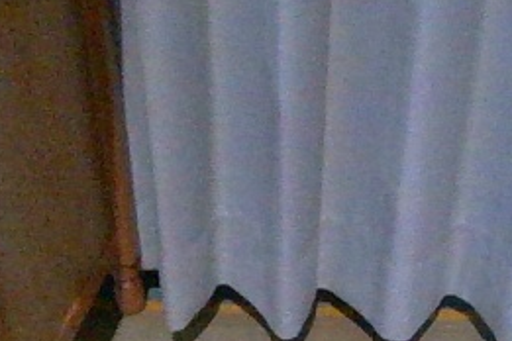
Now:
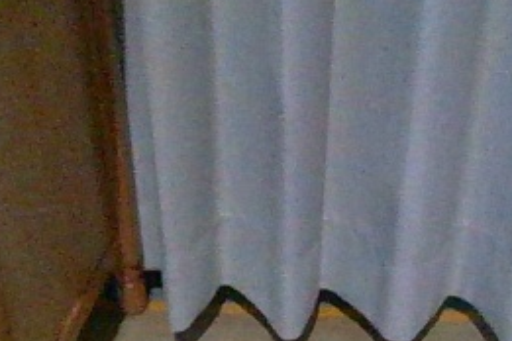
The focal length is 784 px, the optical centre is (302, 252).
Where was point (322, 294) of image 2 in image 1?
[319, 293]
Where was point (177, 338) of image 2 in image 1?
[174, 337]
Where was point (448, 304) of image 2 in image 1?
[445, 303]
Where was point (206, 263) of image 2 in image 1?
[204, 262]
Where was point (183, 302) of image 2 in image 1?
[181, 302]
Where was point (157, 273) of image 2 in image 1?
[155, 272]
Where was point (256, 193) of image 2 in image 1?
[253, 192]
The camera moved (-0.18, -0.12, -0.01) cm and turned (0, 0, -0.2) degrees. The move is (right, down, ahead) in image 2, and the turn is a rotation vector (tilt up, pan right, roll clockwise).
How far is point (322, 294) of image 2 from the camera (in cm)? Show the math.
Same point in image 1: (319, 293)
Lens distortion: small
With the camera's turn undone = (319, 293) rotated by (0, 0, 0.2) degrees = (319, 293)
Disparity in x = 319 - 322 = -3 px, too small to triangulate
Depth ≈ 104.3 cm
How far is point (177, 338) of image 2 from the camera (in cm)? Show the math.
Same point in image 1: (174, 337)
Lens distortion: small
With the camera's turn undone = (174, 337) rotated by (0, 0, 0.2) degrees = (174, 337)
Disparity in x = 174 - 177 = -3 px, too small to triangulate
Depth ≈ 99.1 cm
